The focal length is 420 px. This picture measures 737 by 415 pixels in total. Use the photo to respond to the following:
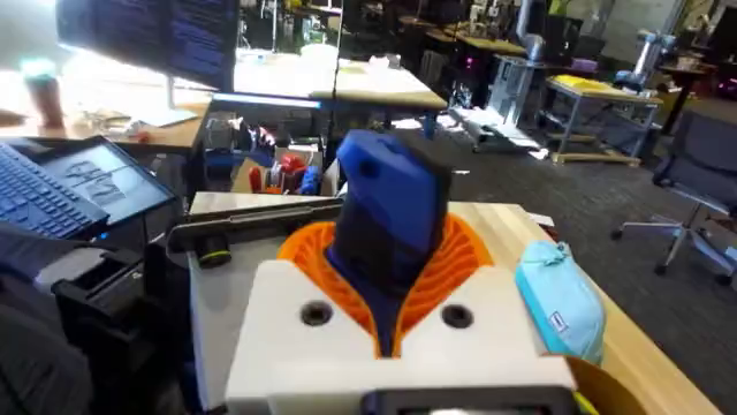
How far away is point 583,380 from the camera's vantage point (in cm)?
46.3

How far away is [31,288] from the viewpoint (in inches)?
14.77

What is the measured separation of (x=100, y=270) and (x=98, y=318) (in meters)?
0.065

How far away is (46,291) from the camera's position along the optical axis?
0.364 meters

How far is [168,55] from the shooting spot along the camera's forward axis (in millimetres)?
1371

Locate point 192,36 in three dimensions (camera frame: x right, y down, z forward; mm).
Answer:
(-572, -524, 1334)

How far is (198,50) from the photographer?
4.437 feet

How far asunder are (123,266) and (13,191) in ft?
1.959

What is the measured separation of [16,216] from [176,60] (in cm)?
78.7

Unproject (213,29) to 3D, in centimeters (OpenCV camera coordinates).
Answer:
(-50.1, -54.0, 131.8)

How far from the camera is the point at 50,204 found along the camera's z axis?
77.8 cm

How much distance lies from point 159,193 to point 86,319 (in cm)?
61.4

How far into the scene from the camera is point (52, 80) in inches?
49.72

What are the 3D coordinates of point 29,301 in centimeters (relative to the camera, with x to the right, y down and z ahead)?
(-31.5, 9.2, 38.5)

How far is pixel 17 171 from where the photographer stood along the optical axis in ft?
2.697

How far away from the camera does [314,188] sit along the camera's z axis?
1.112m
